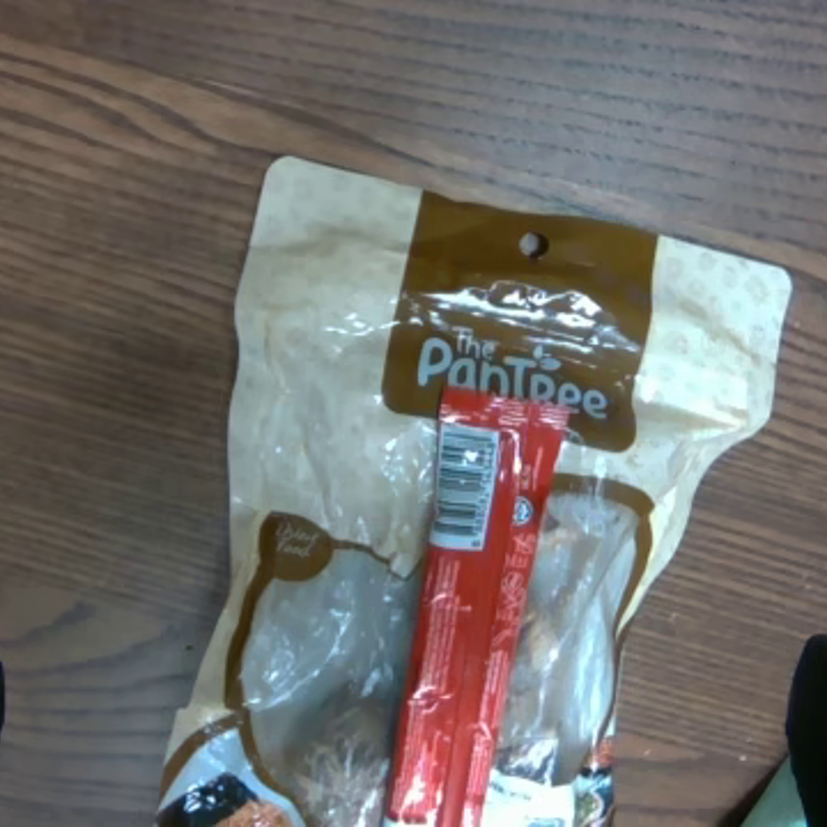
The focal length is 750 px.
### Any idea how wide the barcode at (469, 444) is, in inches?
0.6 in

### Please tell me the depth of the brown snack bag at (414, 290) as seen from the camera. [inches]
7.9 in

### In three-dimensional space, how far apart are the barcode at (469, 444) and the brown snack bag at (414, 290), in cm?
4.4 cm

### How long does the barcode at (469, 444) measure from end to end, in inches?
1.3 in

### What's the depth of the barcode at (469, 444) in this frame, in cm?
19.5 cm

